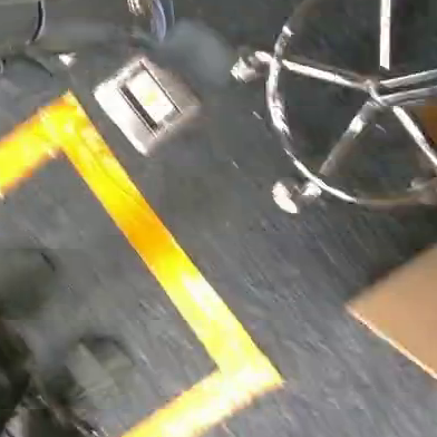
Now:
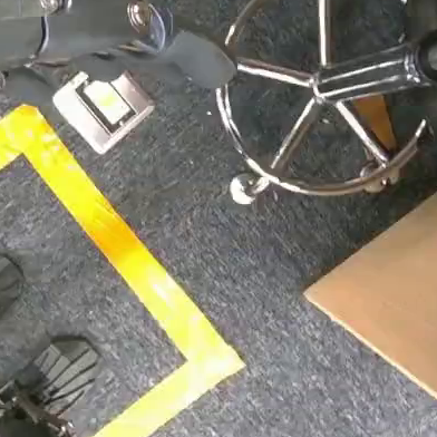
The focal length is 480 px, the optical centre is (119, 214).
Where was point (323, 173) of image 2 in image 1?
[374, 181]
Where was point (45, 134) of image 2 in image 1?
[84, 129]
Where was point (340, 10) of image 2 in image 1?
[403, 11]
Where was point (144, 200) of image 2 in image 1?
[183, 201]
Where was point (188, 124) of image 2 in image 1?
[234, 125]
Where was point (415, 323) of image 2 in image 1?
out of view
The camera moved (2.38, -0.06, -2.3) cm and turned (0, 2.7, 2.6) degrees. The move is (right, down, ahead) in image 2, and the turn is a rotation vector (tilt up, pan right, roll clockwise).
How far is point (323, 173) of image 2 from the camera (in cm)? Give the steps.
In image 1: (374, 181)
Lens distortion: small
Corrected for the turn = (374, 181) rotated by (0, -2.7, -2.6) degrees = (344, 171)
Parallax in x = 344 - 323 = 21 px
Pixels from centre = 344 - 119 = 225 px
Depth = (focal length × move right - pixels from centre × move ahead) / parallax = (480 × 2.38 - 225 × (-2.3)) / 21 = (1142.4 - (-517.5)) / 21 = 1659.9 / 21 = 79.0 cm
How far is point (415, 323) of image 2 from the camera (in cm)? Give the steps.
In image 1: out of view, so can't triangulate
Depth by eye ≈ 59.5 cm
